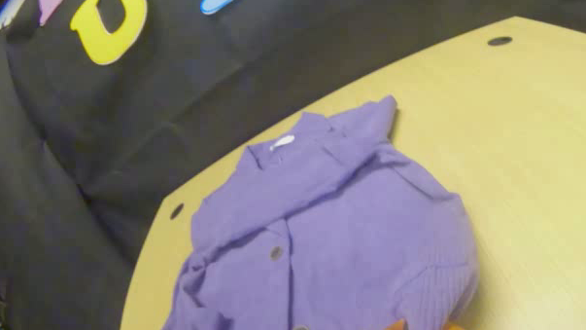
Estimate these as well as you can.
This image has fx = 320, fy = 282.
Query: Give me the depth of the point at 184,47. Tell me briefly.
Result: Maybe 0.665 m.
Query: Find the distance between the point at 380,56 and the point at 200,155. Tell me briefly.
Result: Close to 0.526 m.
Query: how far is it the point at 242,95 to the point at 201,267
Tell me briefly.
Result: Somewhere around 0.454 m.
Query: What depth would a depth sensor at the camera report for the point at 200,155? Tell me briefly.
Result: Close to 0.821 m.
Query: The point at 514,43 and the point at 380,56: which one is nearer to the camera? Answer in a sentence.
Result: The nearer one is the point at 514,43.
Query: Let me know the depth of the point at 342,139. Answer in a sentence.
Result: I'd estimate 0.411 m.
